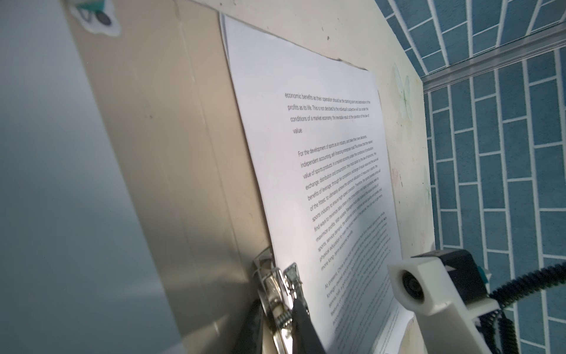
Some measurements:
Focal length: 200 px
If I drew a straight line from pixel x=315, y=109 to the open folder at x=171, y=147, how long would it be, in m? ~0.106 m
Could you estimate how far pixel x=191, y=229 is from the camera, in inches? Maybe 3.0 in.
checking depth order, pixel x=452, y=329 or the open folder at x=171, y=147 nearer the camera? The open folder at x=171, y=147 is nearer.
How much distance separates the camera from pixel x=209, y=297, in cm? It's roughly 8.0 cm from the lens.
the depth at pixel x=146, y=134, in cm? Close to 6.8 cm.
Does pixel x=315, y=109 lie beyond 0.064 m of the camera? Yes
